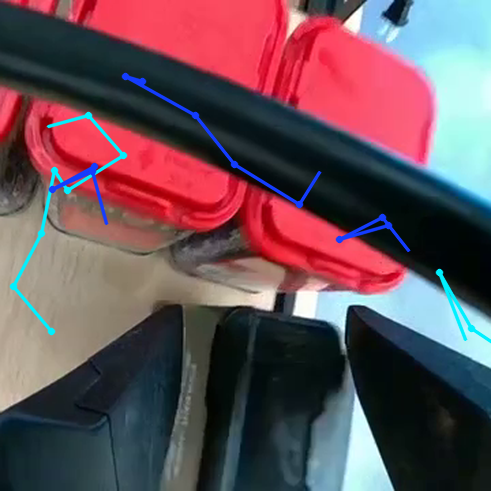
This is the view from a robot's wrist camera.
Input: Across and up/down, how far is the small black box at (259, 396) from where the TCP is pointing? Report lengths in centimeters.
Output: 0.3 centimeters left and 0.6 centimeters down.
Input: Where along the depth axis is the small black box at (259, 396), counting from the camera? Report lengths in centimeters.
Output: About 9.3 centimeters.
